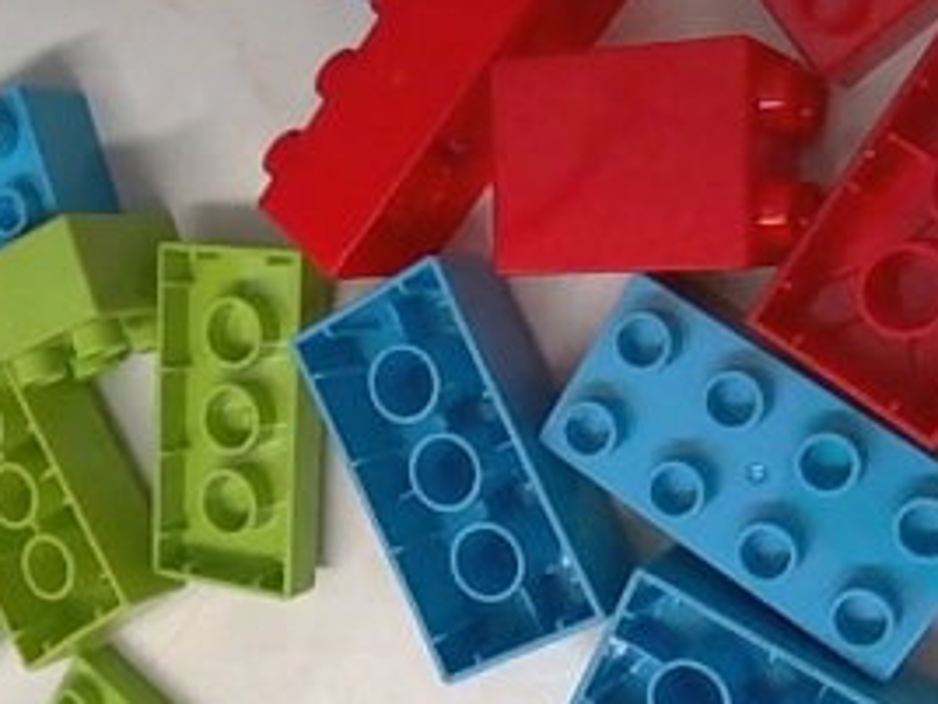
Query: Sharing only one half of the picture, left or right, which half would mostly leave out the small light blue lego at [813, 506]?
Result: left
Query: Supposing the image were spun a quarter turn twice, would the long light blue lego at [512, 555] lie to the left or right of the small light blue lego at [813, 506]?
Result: right
